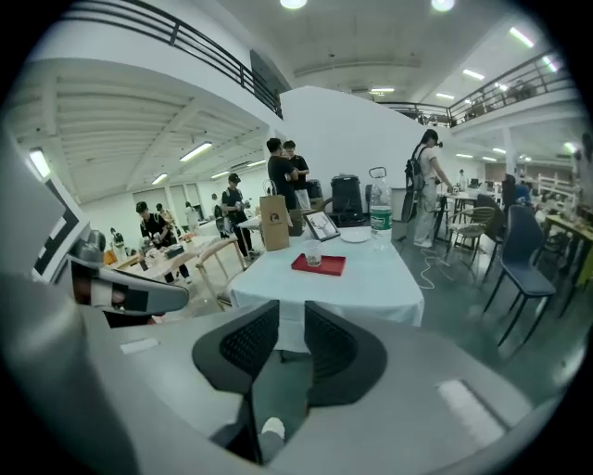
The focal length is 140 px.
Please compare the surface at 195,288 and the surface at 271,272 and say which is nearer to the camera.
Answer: The surface at 271,272
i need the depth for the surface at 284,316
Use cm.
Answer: ~40 cm
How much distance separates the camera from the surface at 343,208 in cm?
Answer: ~251 cm
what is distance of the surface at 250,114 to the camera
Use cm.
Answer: ~190 cm
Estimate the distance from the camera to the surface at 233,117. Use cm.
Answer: ~215 cm
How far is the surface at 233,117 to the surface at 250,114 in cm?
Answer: ~58 cm
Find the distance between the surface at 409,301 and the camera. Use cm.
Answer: ~28 cm
